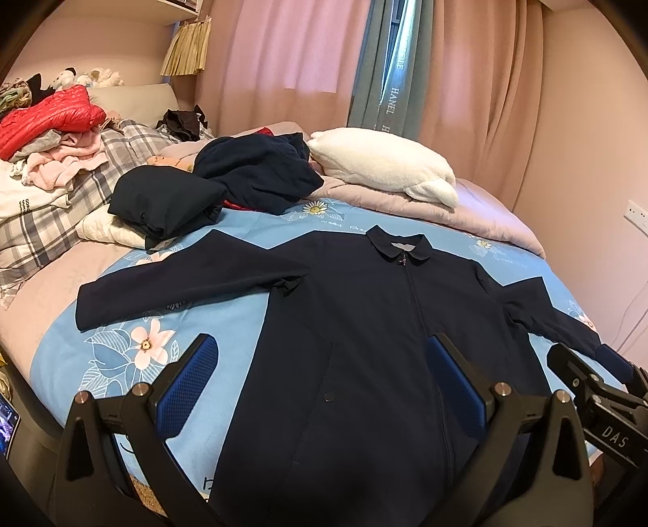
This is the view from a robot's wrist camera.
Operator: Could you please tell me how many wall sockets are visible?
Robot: One wall socket.
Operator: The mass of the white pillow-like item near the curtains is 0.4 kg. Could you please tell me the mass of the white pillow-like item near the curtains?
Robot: The white pillow-like item near the curtains has a mass of 0.4 kg.
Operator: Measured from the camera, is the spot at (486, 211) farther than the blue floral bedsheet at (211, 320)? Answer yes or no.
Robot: Yes.
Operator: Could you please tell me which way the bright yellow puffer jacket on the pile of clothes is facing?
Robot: The puffer jacket on the pile is actually red rather than yellow, and it is bundled up, so its facing direction isn't clear.
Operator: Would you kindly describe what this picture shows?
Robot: A bedroom is seen from behind black gripper jaws, with a dark zip-up garment spread out on a bed, piles of clothes behind it and curtains at the window.
